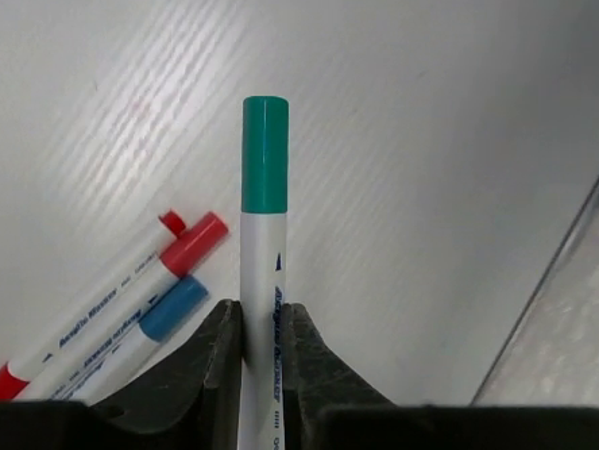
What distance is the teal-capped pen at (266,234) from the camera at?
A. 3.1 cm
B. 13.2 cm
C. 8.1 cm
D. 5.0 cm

B. 13.2 cm

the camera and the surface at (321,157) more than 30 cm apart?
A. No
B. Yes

A. No

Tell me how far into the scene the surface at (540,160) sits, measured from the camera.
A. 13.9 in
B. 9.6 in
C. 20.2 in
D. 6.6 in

B. 9.6 in

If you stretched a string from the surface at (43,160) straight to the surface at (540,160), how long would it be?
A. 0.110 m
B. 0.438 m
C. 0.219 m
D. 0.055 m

C. 0.219 m

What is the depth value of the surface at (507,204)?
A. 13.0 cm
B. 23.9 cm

B. 23.9 cm

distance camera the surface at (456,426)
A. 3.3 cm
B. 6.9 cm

A. 3.3 cm

